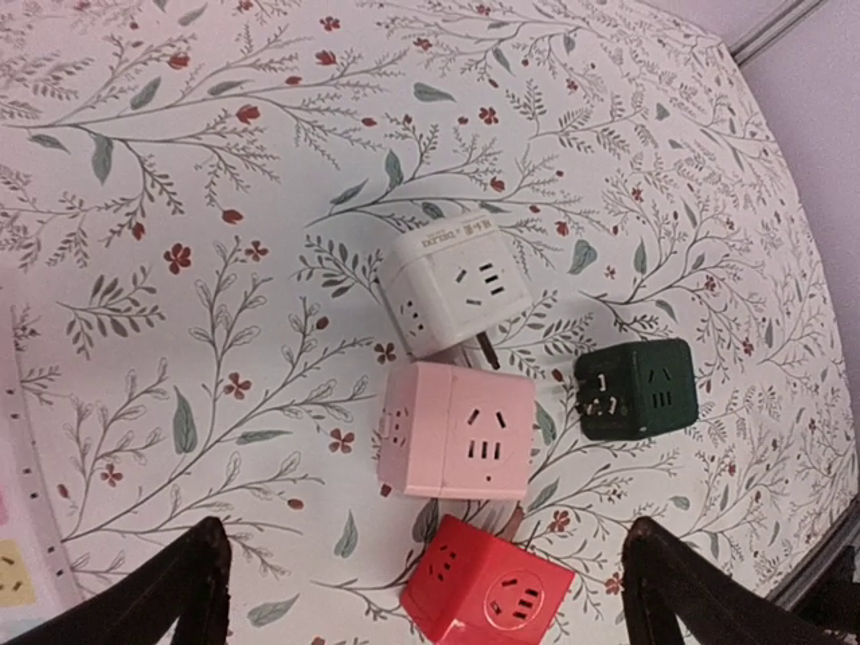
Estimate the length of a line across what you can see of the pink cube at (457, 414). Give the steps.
Actual size ~ 5.7 cm
Edge pixels: (449, 497), (462, 369)
Size in pixels = sqrt((462 - 449)**2 + (497 - 369)**2) = 129 px
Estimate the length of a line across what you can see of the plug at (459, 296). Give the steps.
Actual size ~ 6.8 cm
Edge pixels: (396, 326), (517, 270)
Size in pixels = sqrt((517 - 396)**2 + (326 - 270)**2) = 133 px
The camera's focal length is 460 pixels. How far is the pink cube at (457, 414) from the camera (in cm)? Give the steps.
Depth = focal length * actual size / size in pixels = 460 * 5.7 / 129 = 20.3 cm
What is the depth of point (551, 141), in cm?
33.1
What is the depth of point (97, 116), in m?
0.228
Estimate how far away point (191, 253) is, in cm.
23.2
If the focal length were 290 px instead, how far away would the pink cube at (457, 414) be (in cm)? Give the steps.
Depth = focal length * actual size / size in pixels = 290 * 5.7 / 129 = 12.8 cm
